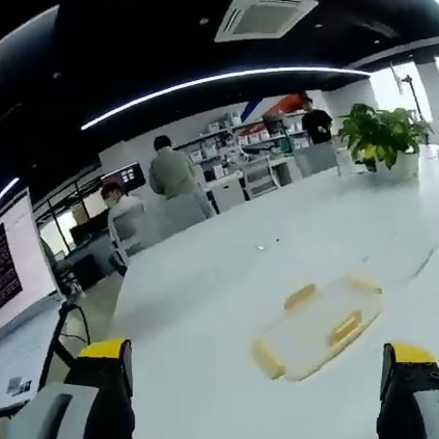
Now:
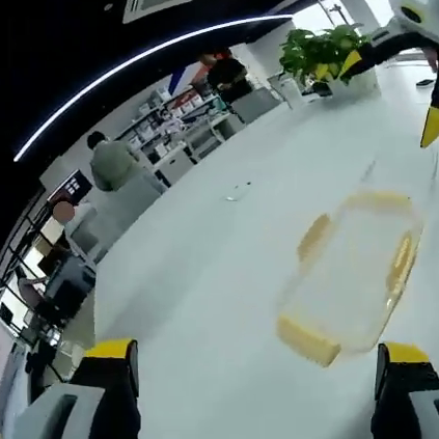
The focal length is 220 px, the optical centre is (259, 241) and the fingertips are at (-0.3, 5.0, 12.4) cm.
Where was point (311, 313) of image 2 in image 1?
[277, 344]
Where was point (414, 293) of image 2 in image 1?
[351, 355]
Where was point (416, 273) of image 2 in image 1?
[358, 342]
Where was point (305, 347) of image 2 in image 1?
[264, 363]
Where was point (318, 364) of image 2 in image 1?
[267, 377]
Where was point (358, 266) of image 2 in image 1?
[319, 325]
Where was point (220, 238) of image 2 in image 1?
[241, 276]
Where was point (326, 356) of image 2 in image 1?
[274, 372]
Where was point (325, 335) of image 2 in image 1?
[278, 359]
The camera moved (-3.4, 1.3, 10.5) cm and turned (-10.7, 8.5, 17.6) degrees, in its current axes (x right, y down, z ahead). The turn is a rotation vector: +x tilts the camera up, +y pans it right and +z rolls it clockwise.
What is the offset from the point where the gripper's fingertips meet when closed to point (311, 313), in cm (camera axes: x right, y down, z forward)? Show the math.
Match in image 1: (277, 344)
Lens distortion: small
Without the rotation = (277, 344) rotated by (10.7, -8.5, -17.6) degrees = (267, 293)
Shift in x = 267 - 311 = -44 px
Pixels from centre = 267 - 259 = 8 px
Depth = (focal length * move right - pixels from centre * move ahead) / shift = (220 * (-3.4) - 8 * 10.5) / (-44) = (-748 - 84) / (-44) = -832 / (-44) = 18.9 cm
Right of the camera ~ 4.8 cm
Down from the camera ~ 6.6 cm
From the fingertips = (right, down, depth) - fingertips = (4.8, 6.6, 18.9) - (-0.3, 5.0, 12.4) = (5.1, 1.6, 6.5) cm
Would the fingertips close on that exact spot? no
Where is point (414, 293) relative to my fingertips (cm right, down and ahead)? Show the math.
Match in image 1: (351, 355)
Lens distortion: too large to triangulate
Estimated depth ~ 15.4 cm
Right of the camera ~ 13.6 cm
Down from the camera ~ 4.5 cm
From the fingertips = (right, down, depth) - fingertips = (13.6, 4.5, 15.4) - (-0.3, 5.0, 12.4) = (13.9, -0.5, 3.0) cm
Would the fingertips close on that exact spot? no
